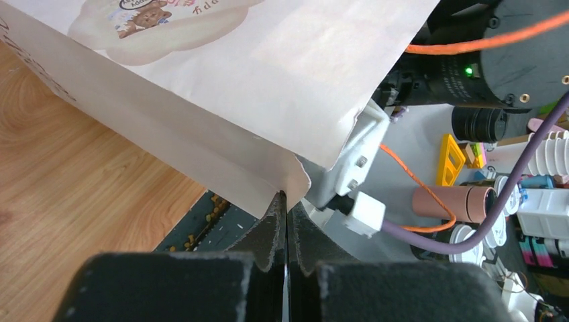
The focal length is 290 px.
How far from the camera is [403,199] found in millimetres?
571

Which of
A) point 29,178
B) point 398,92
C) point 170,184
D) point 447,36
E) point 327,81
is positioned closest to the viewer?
point 327,81

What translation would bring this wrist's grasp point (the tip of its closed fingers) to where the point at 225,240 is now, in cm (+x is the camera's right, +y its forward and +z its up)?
(-7.7, 20.3, -7.6)

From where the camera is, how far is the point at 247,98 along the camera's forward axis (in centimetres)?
11.2

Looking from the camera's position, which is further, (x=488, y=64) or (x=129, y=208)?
(x=129, y=208)

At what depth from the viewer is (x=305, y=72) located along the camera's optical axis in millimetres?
113

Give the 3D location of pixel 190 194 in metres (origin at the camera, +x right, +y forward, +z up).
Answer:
(-0.113, 0.330, -0.035)

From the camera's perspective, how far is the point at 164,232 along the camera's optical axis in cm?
31.1

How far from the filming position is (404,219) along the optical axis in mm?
568

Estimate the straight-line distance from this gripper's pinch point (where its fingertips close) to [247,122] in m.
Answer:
0.05

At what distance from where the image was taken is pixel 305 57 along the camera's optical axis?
0.378 feet

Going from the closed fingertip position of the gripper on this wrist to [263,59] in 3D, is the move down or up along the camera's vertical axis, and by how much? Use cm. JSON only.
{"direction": "up", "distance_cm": 5.9}

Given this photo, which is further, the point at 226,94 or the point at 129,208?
the point at 129,208

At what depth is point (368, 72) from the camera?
4.36 inches

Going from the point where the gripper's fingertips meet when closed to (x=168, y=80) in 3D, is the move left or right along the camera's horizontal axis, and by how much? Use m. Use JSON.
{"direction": "left", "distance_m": 0.050}

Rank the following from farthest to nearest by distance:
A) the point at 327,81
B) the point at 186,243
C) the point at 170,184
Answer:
the point at 186,243
the point at 170,184
the point at 327,81

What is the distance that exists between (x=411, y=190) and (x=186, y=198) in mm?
448

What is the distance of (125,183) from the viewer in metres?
0.29

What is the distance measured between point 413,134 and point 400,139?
0.158 feet

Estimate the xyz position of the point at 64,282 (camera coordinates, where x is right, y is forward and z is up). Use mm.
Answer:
(-204, 259, -107)

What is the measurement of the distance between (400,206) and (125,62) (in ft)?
1.76

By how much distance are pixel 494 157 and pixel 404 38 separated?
2.583 ft

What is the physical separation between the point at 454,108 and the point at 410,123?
20.2 cm

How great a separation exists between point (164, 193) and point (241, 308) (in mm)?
311

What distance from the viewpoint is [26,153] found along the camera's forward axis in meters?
0.25

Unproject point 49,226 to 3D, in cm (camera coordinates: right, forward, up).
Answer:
(-21.3, 25.5, -5.6)

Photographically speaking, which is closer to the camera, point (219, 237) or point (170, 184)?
point (170, 184)
